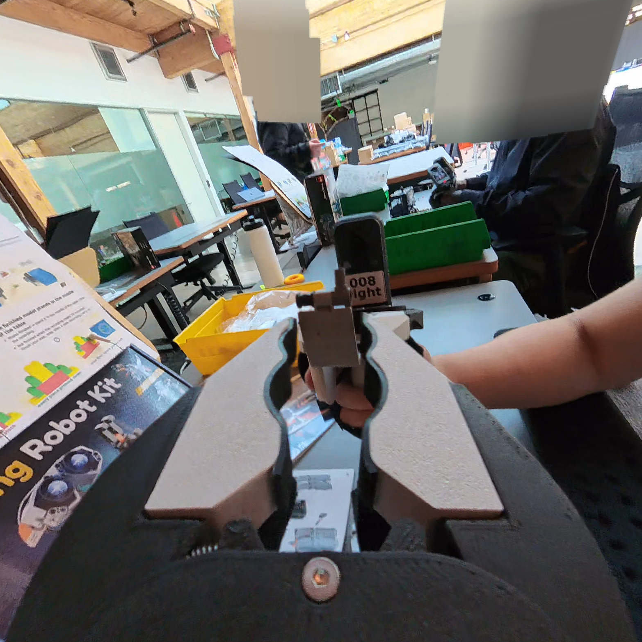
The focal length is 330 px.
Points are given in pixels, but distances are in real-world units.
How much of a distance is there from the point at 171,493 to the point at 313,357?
0.092 m

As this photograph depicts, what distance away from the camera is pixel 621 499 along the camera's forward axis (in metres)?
0.277

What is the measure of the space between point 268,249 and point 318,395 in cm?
90.0

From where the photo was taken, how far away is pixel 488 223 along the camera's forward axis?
3.601 feet

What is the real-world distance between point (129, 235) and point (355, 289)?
2312mm

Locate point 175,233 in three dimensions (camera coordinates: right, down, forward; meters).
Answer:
(-1.392, -0.821, 3.295)

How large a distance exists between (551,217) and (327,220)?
0.760 metres

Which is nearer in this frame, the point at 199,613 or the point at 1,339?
the point at 199,613

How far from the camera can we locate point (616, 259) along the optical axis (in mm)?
1052

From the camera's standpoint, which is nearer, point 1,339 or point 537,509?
point 537,509

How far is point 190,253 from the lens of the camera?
258.7 centimetres

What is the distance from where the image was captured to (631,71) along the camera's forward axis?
3332 mm

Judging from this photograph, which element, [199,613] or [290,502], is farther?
[290,502]

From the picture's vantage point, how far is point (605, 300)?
1.236ft

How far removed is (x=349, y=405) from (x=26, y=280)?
0.457m

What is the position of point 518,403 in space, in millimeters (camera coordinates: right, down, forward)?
(229, 97, 369)

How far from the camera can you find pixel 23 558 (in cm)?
23.9

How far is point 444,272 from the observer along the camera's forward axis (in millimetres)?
856

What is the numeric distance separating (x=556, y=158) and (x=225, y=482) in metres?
1.199

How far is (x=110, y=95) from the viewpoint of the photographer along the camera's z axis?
5.177m

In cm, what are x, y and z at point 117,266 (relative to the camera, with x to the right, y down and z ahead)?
(-141.2, -36.5, 238.2)
